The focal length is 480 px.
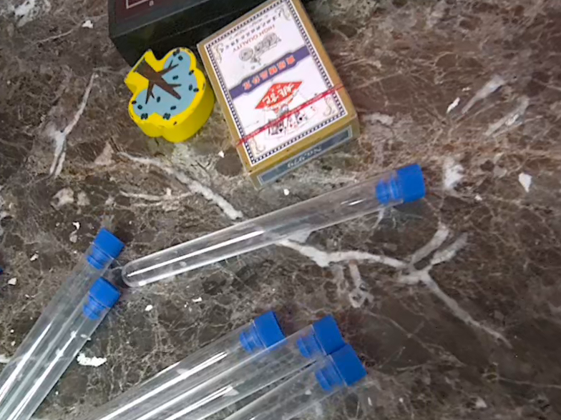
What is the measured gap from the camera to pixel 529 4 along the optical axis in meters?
0.27

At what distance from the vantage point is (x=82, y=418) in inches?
9.40

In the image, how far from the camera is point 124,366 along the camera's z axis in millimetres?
246

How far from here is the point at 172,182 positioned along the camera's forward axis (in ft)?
0.93

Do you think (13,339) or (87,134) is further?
(87,134)

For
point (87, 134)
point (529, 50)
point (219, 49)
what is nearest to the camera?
point (529, 50)

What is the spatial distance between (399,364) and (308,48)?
0.517ft

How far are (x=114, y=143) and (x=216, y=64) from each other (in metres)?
0.08

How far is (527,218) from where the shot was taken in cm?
23.2

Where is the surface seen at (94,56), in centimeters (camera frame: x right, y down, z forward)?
(-12.9, -9.5, 33.6)

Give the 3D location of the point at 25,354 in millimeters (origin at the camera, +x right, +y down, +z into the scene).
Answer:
(-150, 79, 258)

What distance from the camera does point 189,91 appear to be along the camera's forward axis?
285mm

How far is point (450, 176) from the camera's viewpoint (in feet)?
0.81

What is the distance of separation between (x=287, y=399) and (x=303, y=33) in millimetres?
178

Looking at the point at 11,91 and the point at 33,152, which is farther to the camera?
the point at 11,91

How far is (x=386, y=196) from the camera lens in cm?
23.8

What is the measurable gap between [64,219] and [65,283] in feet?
0.15

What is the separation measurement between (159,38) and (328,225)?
0.15m

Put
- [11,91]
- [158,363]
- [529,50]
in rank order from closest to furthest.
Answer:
[158,363], [529,50], [11,91]

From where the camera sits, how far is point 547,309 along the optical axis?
0.704 feet

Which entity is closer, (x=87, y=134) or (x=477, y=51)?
(x=477, y=51)

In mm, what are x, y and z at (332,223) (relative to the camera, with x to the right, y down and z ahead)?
(24, 8, 249)
